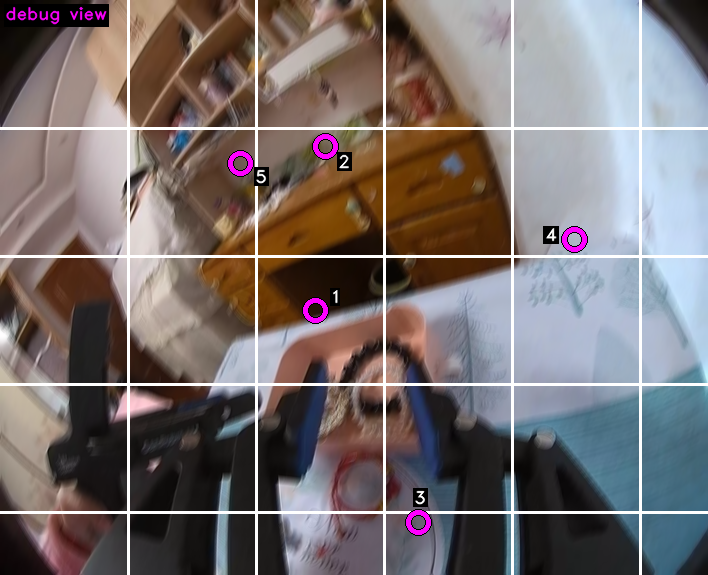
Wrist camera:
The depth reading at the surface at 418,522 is seventeen centimetres.
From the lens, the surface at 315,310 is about one hundred thirty-one centimetres away.
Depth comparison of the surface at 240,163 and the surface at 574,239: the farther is the surface at 240,163.
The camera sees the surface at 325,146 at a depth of one hundred twenty-six centimetres.
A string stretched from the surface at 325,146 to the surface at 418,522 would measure one hundred fifty-one centimetres.
